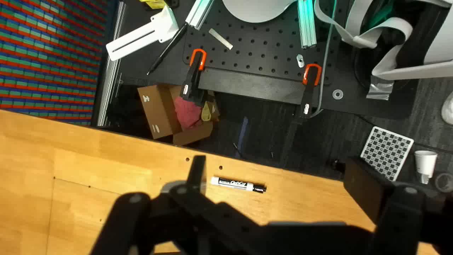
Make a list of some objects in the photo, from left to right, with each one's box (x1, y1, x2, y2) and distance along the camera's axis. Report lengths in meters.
1. white plastic bracket: [106, 6, 179, 61]; 0.571 m
2. brown cardboard box: [138, 84, 213, 145]; 1.461 m
3. black pen: [147, 22, 188, 75]; 0.573 m
4. red cloth: [174, 96, 202, 130]; 1.570 m
5. orange and black clamp: [180, 49, 207, 106]; 0.550 m
6. orange and black clamp: [299, 64, 322, 119]; 0.502 m
7. metal washer: [332, 89, 344, 100]; 0.517 m
8. black and white checkerboard: [361, 126, 414, 181]; 1.402 m
9. white paper cup: [414, 151, 438, 178]; 1.318 m

